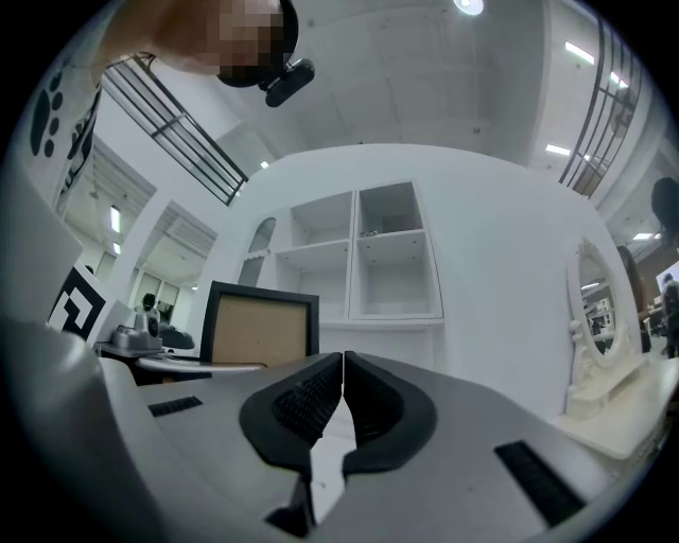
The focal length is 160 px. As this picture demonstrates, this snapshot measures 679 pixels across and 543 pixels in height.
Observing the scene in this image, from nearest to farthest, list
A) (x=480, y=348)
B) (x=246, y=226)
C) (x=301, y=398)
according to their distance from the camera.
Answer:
(x=301, y=398)
(x=480, y=348)
(x=246, y=226)

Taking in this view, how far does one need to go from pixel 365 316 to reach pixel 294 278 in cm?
54.4

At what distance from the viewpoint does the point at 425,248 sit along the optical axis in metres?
0.547

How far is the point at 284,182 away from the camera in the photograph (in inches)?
68.87

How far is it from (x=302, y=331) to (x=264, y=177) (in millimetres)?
2881

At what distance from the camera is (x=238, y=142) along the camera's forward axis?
248.3cm

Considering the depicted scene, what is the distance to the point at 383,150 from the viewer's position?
134.9 centimetres

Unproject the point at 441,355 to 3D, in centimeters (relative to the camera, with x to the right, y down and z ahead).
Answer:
(39.7, 33.0, 54.2)

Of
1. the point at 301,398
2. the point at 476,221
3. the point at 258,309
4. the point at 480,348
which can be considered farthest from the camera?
the point at 476,221

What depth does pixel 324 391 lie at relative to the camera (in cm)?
8.3

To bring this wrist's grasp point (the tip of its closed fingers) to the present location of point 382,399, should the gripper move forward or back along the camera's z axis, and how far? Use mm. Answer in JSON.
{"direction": "back", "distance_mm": 38}

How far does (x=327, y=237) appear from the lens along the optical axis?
1.014 m

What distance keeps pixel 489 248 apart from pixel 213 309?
3.365ft

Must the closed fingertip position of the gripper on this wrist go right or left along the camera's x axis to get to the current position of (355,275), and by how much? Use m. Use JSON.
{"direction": "right", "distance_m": 0.055}

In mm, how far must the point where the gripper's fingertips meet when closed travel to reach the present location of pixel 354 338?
653

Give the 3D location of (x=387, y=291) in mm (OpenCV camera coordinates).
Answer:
(215, 84, 745)

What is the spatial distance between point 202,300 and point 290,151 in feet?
11.892

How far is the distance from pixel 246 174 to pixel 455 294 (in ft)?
12.782

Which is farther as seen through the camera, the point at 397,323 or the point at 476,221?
the point at 476,221

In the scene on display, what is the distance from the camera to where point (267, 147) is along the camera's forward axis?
9.966 feet

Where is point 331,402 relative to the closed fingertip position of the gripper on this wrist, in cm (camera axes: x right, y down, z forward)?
(0.0, 3.2, -1.8)

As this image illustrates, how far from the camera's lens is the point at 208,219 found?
1.897 metres

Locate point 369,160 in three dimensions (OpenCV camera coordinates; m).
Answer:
(0.254, -1.057, 1.314)

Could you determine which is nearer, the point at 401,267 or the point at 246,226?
the point at 401,267

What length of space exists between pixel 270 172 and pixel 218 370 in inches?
117.51

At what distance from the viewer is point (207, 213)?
6.153 feet

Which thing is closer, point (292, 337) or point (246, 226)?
point (292, 337)
